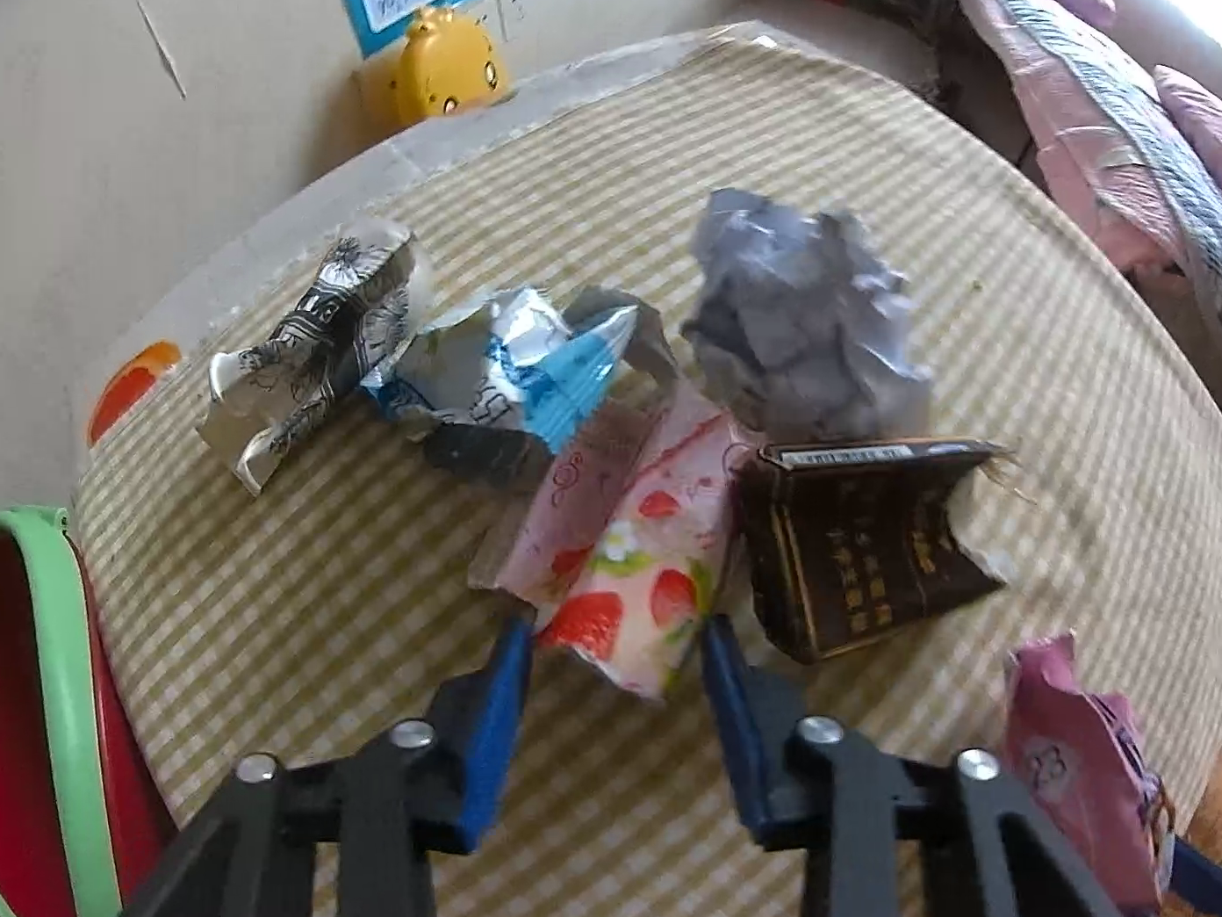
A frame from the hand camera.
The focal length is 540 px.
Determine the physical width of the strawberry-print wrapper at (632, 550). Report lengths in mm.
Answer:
About 29 mm
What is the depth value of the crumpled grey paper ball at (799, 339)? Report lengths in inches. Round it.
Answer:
About 5 in
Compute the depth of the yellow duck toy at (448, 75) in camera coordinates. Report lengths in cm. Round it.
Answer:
About 41 cm
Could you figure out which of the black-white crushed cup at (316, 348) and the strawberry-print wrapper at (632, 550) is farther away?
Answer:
The black-white crushed cup
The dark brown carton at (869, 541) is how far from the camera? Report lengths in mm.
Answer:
About 122 mm
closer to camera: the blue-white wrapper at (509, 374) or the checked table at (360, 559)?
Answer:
The blue-white wrapper
